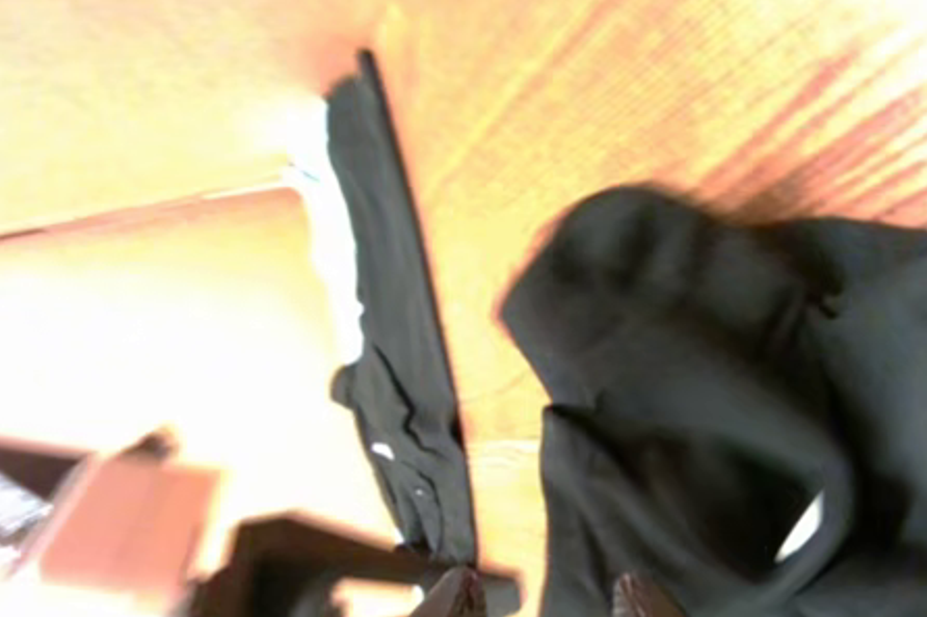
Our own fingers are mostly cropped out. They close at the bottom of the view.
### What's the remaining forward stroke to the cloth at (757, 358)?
14.1 cm

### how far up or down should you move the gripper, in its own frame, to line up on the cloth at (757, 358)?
down by 2.6 cm

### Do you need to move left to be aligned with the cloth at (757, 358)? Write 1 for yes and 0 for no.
0

